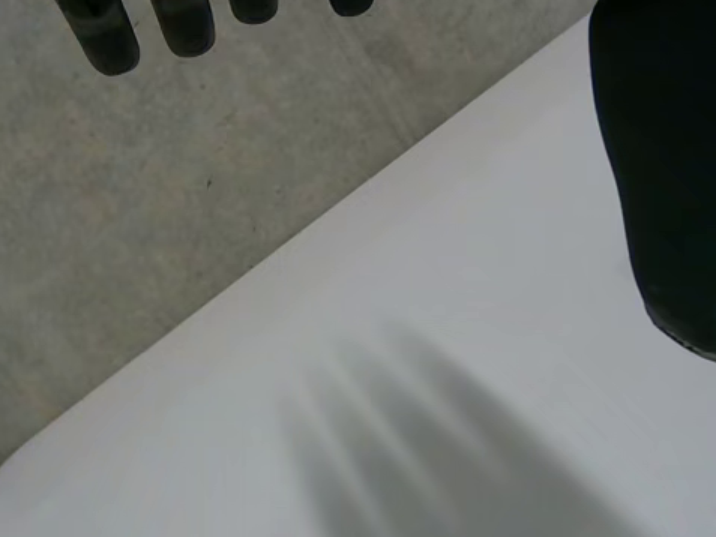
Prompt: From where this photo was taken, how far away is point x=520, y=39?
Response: Maybe 68.5cm.

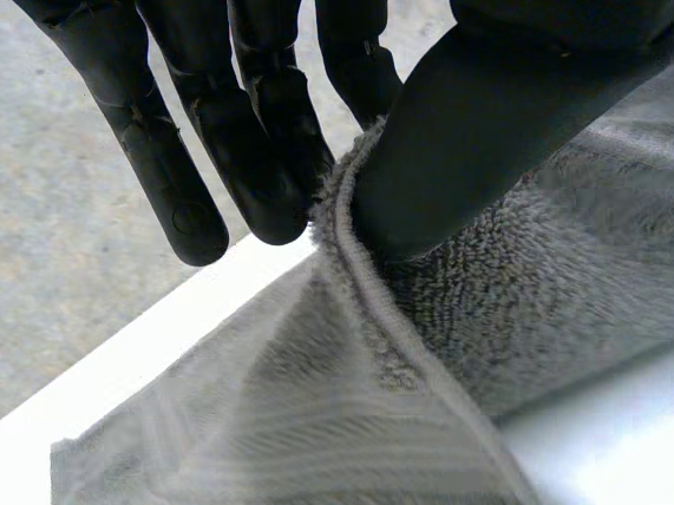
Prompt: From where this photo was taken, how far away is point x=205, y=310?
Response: Maybe 55.4cm.

